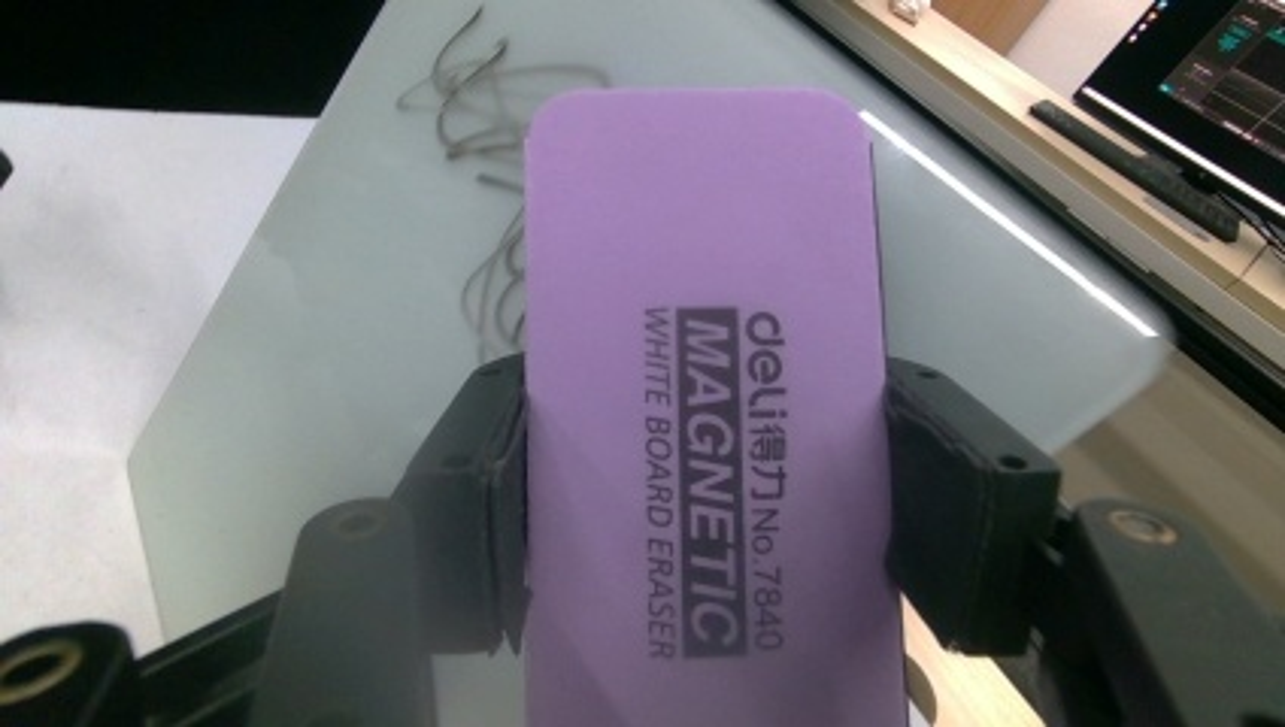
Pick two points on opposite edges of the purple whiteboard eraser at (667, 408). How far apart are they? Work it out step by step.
True size ~ 4.6 cm
Edge pixels: (531, 408), (880, 408)
Apparent size = 880 - 531 = 349 px
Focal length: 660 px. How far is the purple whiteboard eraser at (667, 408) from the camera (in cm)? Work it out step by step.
Distance = focal length * true size / apparent size = 660 * 4.6 / 349 = 8.7 cm
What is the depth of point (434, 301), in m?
0.177
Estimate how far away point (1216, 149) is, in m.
1.272
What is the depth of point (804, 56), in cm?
12.3
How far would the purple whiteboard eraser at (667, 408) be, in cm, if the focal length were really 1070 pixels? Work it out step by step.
Distance = focal length * true size / apparent size = 1070 * 4.6 / 349 = 14.1 cm
